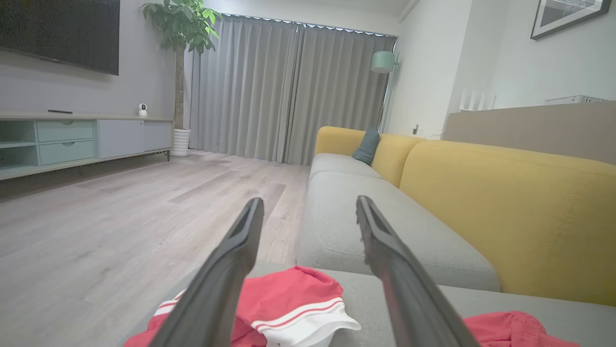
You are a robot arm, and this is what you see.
What is the distance between the camera and the garment seen at (288, 303)? Round it.
=> 0.3 meters.
Check whether the distance from the camera to the surface at (195, 25) exceeds 1 meter.
=> Yes.
Distance of the surface at (176, 133) from the lens? Round it.
=> 2.9 meters.
Please report the distance between the lens and the surface at (329, 44). Round it.
=> 3.5 meters.
From where this photo was taken, how far away is the surface at (477, 36)? Round it.
=> 1.6 meters.
please estimate depth for the surface at (221, 103)
Round it.
=> 3.7 meters.
